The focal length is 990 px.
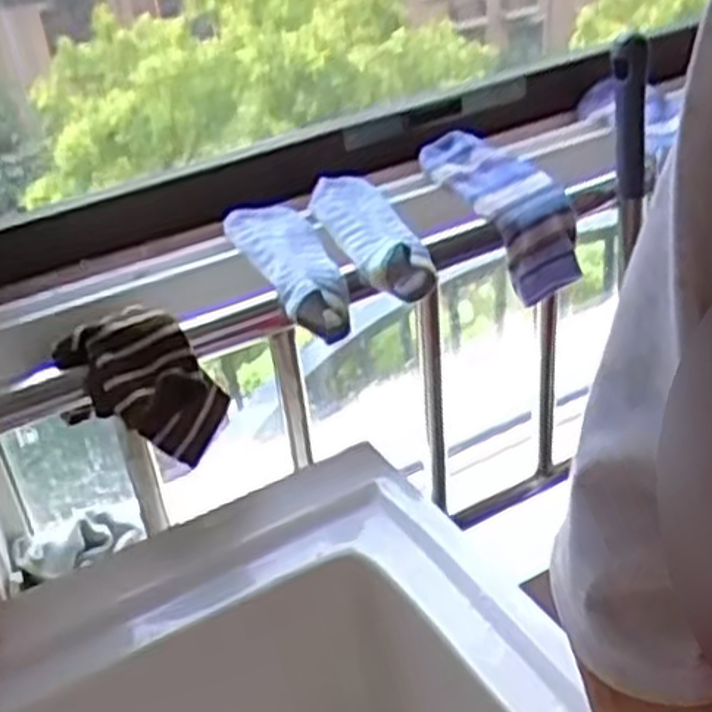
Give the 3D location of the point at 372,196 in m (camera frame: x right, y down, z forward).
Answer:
(0.014, -0.130, 0.813)

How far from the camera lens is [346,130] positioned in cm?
84.2

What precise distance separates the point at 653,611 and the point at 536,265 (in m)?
0.526

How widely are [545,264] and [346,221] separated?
6.81 inches

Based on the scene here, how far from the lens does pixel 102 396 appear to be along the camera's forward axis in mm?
661

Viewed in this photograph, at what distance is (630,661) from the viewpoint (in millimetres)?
332

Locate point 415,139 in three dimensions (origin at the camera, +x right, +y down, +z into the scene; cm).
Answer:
(5.3, -19.2, 88.2)

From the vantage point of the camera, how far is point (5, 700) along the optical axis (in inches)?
23.78

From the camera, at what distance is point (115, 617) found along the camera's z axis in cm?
65.4

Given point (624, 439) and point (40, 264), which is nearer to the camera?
point (624, 439)

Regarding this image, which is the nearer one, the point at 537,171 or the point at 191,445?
the point at 191,445

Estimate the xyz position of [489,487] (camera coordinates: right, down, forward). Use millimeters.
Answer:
(147, 146, 1090)

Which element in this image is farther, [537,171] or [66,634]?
[537,171]

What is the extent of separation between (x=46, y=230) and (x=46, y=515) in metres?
0.260

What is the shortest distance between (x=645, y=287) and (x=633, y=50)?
57.2cm

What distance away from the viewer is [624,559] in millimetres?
328

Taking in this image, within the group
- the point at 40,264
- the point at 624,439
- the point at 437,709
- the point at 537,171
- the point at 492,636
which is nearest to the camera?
the point at 624,439

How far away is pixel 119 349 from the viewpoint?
67.1 centimetres

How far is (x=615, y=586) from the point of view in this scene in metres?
0.330

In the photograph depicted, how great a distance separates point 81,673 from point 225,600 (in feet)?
0.336

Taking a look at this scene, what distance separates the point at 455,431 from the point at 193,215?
0.420m

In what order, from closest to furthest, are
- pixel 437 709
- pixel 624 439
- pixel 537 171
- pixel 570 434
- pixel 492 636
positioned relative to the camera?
pixel 624 439
pixel 492 636
pixel 437 709
pixel 537 171
pixel 570 434

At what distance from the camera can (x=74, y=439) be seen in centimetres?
83.7
